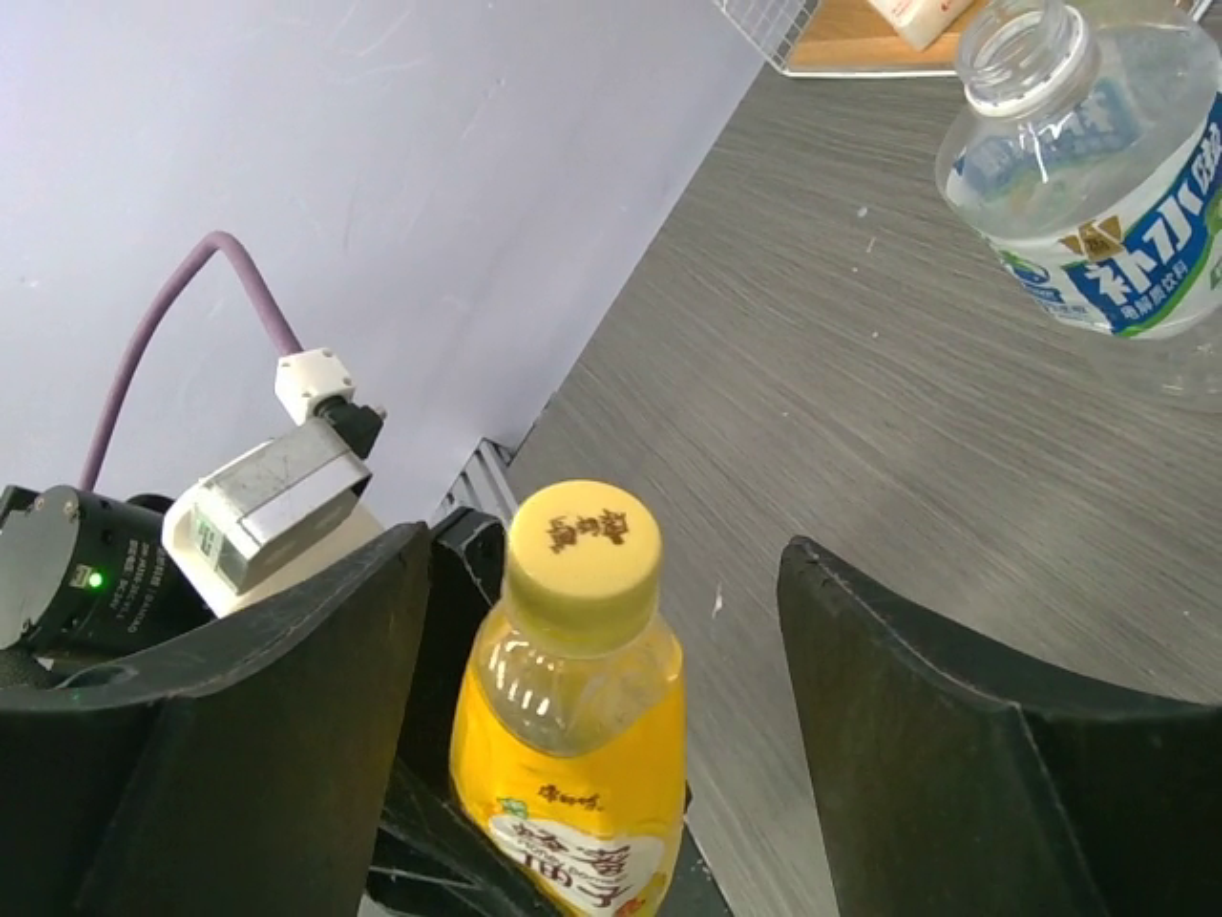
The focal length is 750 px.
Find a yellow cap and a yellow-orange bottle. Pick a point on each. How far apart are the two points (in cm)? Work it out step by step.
Yellow cap: at (583, 558), depth ≈ 14.5 cm
Yellow-orange bottle: at (569, 721), depth ≈ 16.4 cm
Offset across the image ≈ 3.8 cm
Depth offset = 16.4 - 14.5 = 1.9 cm
Total distance = √(offset across the image² + depth offset²) = √(3.8² + 1.9²) = 4.2 cm
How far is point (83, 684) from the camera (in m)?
0.07
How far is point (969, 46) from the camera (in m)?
0.20
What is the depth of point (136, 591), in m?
0.24
